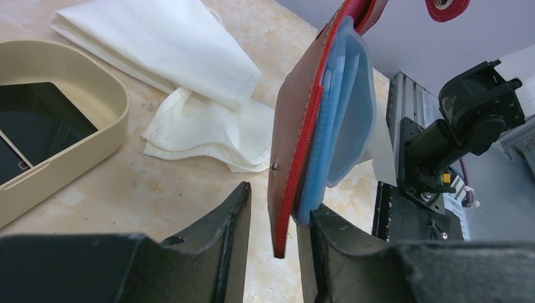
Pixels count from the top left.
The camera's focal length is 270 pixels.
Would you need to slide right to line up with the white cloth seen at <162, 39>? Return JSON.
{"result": false}
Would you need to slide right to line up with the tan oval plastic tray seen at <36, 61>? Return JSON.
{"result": false}
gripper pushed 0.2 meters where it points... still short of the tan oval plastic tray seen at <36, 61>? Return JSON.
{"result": false}
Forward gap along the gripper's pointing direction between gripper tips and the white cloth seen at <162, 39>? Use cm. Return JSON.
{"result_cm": 20.1}
